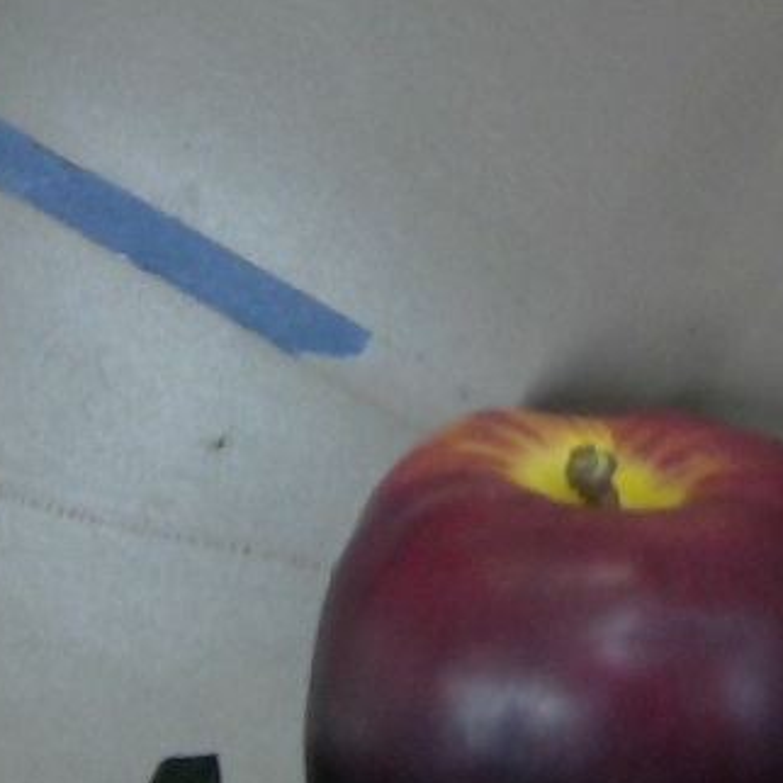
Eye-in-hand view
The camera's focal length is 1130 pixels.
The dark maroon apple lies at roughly 11.7 centimetres from the camera.
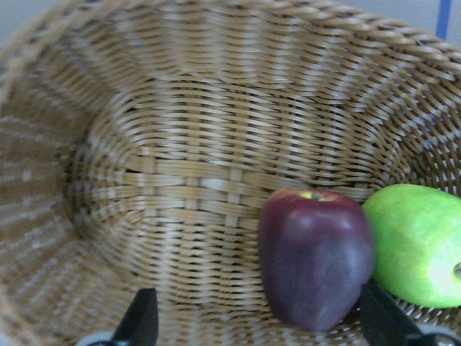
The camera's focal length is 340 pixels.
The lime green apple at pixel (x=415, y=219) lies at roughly 20.7 centimetres from the camera.
